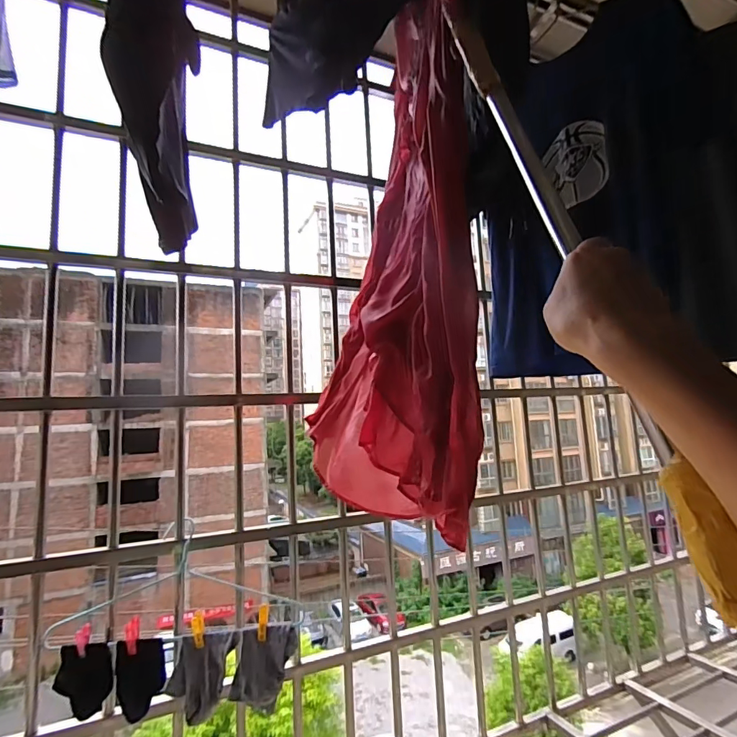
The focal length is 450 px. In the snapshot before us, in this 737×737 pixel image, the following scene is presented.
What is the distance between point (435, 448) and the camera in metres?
0.574

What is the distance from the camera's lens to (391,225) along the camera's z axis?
0.835 meters

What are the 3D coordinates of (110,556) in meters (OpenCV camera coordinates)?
(-0.484, 0.352, 0.841)

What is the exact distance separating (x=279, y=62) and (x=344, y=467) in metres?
0.750

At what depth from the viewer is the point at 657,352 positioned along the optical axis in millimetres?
227

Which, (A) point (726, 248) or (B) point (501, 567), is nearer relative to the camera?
(A) point (726, 248)

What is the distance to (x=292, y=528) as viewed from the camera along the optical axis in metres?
0.934

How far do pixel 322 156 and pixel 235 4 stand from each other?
0.405 m

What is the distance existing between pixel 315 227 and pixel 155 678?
36.48 inches

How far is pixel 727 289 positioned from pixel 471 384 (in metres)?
0.653

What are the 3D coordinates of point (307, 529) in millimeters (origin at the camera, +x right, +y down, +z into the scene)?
(-128, 337, 934)

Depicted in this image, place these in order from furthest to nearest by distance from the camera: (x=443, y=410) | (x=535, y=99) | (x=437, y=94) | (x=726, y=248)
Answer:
(x=535, y=99) > (x=726, y=248) > (x=437, y=94) > (x=443, y=410)

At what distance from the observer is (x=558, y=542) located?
1.197 metres

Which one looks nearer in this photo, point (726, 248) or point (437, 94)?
point (437, 94)

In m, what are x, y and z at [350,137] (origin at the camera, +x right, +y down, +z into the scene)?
(-0.045, -0.567, 1.090)

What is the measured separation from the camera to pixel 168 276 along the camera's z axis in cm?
91.2

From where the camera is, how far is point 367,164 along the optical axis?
3.609 ft

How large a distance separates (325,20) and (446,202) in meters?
0.388

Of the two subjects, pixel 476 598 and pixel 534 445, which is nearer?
pixel 476 598

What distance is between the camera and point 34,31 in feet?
2.733

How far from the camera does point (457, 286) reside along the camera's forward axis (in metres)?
0.593

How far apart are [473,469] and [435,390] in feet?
0.364

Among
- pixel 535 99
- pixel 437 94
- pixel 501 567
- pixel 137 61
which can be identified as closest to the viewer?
pixel 137 61
